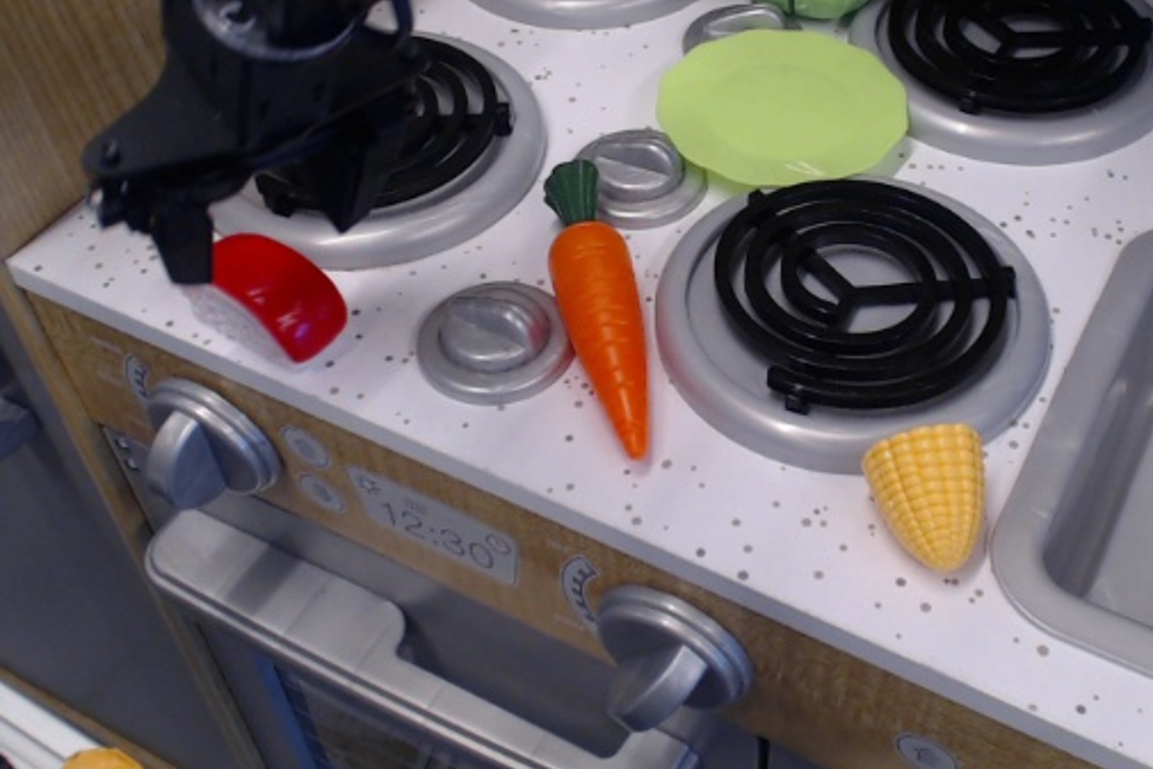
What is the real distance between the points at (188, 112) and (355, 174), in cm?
6.1
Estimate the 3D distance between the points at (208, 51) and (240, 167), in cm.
4.2
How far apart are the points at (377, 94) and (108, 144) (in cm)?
7.9
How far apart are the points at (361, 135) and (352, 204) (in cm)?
3.3
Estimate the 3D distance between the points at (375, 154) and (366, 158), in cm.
0.3
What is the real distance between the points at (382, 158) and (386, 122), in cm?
1.4
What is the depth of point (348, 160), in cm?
42.8
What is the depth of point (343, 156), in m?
0.433
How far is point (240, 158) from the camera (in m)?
0.397
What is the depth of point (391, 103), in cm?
41.9
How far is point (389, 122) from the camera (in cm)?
41.6
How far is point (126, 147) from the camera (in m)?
0.367
